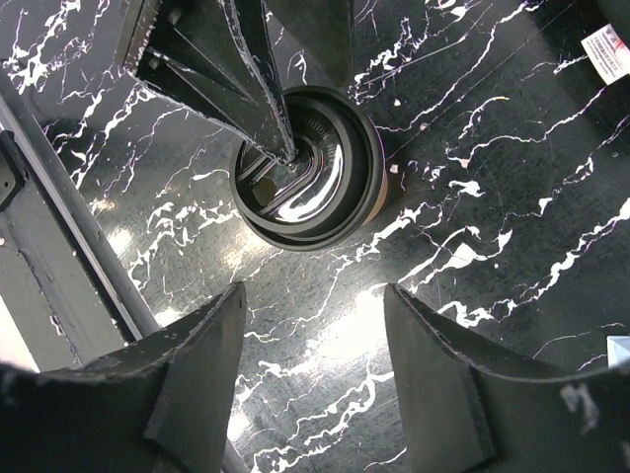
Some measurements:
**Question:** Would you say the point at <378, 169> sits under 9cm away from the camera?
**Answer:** no

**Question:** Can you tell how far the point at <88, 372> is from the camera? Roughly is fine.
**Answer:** approx. 7cm

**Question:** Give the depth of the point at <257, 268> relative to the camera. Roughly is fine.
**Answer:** approx. 33cm

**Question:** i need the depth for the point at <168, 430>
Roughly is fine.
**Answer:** approx. 7cm

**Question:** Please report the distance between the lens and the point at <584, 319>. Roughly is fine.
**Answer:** approx. 25cm

